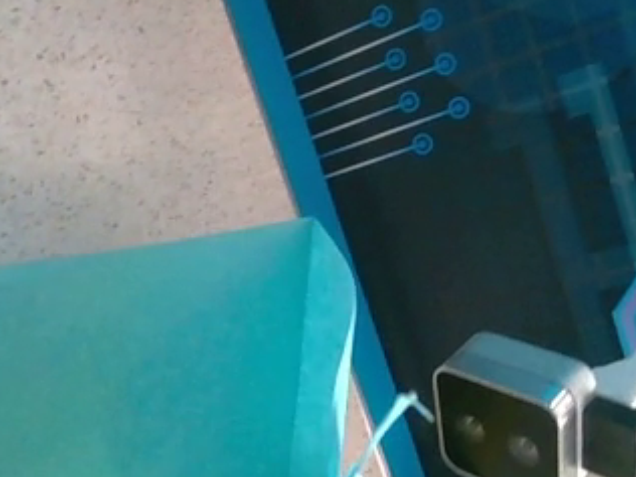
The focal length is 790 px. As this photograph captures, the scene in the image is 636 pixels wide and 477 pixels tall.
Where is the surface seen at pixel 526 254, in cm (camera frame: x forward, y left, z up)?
(65.6, -17.4, -1.4)

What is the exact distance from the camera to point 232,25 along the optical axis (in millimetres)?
653

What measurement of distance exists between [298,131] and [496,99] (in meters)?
0.173

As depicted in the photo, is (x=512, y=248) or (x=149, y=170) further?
(x=512, y=248)

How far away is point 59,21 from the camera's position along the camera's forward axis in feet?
1.531

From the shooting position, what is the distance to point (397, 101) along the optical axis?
2.224 feet

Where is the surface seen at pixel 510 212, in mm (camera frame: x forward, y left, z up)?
(654, -160, 21)

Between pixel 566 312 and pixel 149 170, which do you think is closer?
pixel 149 170

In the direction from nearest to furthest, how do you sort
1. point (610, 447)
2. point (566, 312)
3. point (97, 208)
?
point (610, 447), point (97, 208), point (566, 312)

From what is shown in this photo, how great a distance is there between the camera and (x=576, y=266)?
639mm

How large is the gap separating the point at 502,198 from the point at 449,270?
0.261 feet

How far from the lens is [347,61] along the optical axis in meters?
0.691

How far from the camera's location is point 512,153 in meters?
0.644

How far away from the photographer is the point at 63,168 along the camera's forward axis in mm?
438

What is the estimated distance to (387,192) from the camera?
0.699 meters

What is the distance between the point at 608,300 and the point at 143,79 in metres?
0.399

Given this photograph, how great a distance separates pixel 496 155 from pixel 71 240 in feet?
1.195

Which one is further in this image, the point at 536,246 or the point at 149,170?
the point at 536,246

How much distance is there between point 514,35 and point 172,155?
0.953ft

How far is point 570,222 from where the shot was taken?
24.99 inches

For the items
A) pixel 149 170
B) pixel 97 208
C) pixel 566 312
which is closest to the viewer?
pixel 97 208

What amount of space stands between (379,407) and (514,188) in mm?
227

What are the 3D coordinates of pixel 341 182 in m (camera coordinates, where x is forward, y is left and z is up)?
(0.716, -0.021, 0.050)
